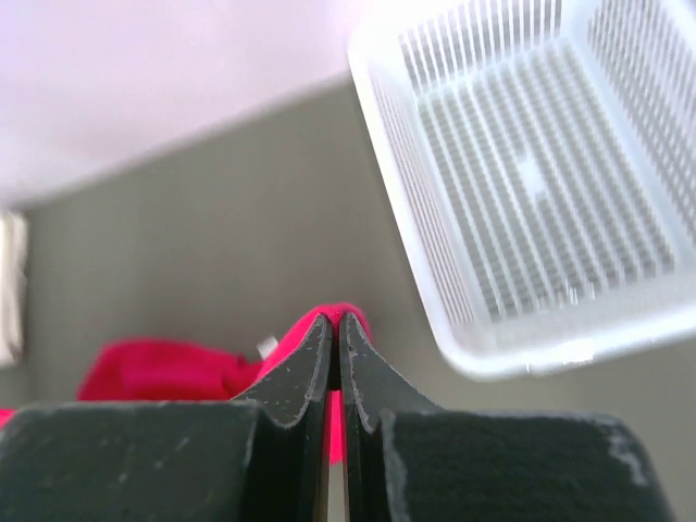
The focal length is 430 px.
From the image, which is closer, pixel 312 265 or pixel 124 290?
pixel 312 265

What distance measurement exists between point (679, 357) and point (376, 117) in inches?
13.67

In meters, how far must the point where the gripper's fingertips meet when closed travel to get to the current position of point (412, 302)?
0.317

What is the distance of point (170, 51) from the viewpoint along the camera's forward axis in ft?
1.458

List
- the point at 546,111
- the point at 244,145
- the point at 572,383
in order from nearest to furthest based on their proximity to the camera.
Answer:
the point at 572,383 → the point at 546,111 → the point at 244,145

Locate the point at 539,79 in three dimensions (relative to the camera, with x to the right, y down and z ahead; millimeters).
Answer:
(207, -199, 456)

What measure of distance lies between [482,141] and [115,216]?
50.8 centimetres

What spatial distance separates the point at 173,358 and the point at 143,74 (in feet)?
1.094

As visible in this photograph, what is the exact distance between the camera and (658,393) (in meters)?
0.375

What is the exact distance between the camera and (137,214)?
599 mm

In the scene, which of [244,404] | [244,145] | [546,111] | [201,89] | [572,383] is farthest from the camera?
[244,145]

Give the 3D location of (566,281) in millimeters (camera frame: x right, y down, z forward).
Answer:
(212, 16, 412)

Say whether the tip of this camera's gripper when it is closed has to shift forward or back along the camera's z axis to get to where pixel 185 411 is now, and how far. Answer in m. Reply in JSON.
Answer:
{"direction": "back", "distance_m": 0.116}

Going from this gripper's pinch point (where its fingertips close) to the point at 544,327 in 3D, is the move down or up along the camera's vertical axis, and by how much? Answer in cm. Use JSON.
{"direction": "down", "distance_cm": 3.9}

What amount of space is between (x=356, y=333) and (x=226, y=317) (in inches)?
17.03

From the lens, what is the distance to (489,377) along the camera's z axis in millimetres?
420

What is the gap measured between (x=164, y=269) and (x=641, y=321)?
527mm

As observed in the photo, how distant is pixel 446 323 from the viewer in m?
0.343

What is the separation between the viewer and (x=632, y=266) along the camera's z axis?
1.300 feet

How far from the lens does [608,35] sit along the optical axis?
0.416 m

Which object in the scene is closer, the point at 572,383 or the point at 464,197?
the point at 572,383

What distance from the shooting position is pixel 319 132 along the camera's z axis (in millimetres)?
531

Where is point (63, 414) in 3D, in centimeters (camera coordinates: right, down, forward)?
(-2.2, 1.2, 3.3)

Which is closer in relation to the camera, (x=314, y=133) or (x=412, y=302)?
(x=412, y=302)

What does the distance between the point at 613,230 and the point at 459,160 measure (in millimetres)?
168

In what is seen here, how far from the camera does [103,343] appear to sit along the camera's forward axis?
1.887ft

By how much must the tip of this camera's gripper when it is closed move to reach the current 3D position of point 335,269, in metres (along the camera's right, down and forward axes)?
(-0.011, -0.015, 0.342)
